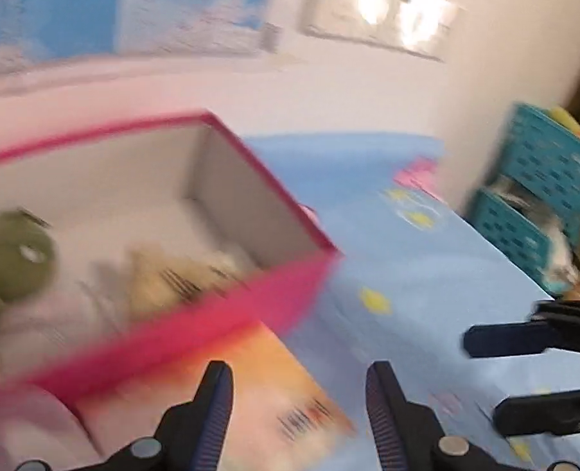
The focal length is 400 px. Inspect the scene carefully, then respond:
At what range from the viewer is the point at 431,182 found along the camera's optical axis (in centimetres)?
62.7

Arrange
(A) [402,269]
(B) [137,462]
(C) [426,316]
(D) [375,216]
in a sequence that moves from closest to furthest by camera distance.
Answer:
(B) [137,462], (C) [426,316], (A) [402,269], (D) [375,216]

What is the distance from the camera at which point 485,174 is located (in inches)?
32.25

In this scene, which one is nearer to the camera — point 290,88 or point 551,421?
point 551,421

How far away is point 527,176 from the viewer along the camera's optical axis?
29.06 inches

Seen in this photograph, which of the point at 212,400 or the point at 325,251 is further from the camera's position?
the point at 325,251

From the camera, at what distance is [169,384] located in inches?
7.35

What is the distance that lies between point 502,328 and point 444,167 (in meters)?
0.572

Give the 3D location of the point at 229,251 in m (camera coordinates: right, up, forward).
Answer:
(-0.051, -0.013, 0.330)

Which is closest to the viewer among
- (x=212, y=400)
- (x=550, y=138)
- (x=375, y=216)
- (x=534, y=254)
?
(x=212, y=400)

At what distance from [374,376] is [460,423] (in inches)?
8.84

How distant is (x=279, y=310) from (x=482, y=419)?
19.5 centimetres

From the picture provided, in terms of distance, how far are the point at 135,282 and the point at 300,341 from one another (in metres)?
0.132

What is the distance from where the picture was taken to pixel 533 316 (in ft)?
0.583

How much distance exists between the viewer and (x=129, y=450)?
0.070 m

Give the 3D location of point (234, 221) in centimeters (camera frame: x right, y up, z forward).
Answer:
(-4.6, 1.2, 33.1)

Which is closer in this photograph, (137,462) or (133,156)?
(137,462)

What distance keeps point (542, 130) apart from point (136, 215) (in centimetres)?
76.7

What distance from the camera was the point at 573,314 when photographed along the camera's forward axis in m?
0.172

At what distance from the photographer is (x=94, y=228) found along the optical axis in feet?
1.023

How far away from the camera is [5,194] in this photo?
236 millimetres

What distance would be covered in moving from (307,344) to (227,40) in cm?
27.0

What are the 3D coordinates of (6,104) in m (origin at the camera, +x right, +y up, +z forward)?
(-0.219, 0.108, 0.237)
